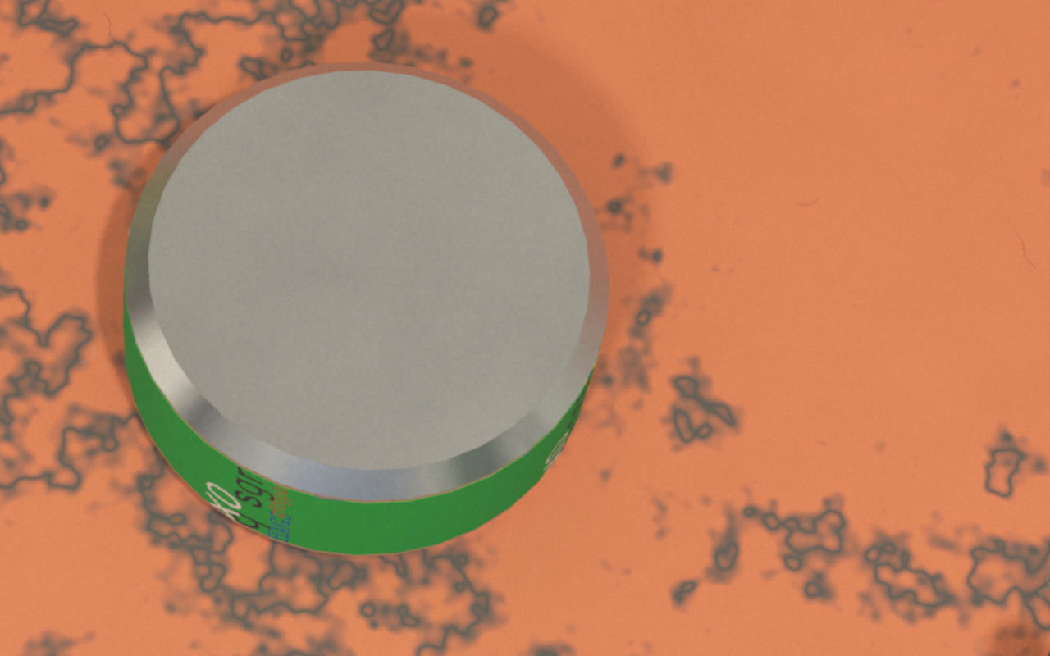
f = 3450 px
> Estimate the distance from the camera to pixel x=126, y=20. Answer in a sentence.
I'd estimate 0.654 metres.
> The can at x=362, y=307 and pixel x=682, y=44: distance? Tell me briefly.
0.104 metres
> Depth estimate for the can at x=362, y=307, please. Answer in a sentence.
That's 0.596 metres.
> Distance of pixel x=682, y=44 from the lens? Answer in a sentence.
I'd say 0.666 metres.
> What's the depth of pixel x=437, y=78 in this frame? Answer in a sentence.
It's 0.619 metres away.
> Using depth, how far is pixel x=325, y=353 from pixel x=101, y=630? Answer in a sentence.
The distance is about 0.064 metres.
